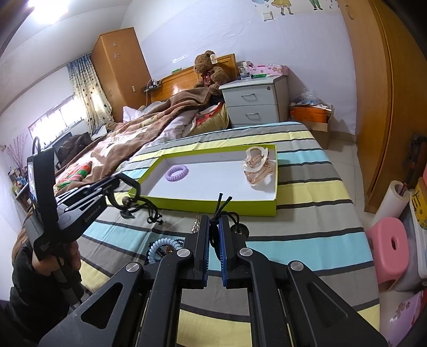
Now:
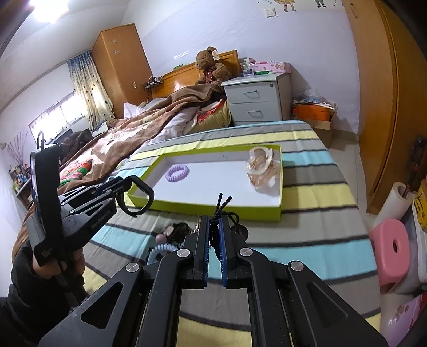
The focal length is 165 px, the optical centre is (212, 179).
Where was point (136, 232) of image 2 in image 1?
[137, 229]
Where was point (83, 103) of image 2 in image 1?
[83, 106]
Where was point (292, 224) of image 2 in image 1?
[287, 218]
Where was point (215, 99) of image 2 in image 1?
[213, 102]
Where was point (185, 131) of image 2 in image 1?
[184, 134]
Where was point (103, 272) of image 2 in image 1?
[104, 268]
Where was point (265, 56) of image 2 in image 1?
[263, 60]
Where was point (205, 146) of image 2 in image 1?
[203, 147]
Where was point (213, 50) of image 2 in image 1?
[211, 54]
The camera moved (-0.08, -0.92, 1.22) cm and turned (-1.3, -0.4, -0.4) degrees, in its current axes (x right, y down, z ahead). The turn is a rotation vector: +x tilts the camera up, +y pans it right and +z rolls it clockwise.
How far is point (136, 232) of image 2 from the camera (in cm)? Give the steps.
In image 1: (137, 229)
Lens distortion: too large to triangulate
Estimated depth ≈ 25.6 cm
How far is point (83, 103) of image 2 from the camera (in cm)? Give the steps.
In image 1: (83, 106)
Lens distortion: too large to triangulate
Estimated depth ≈ 186.8 cm
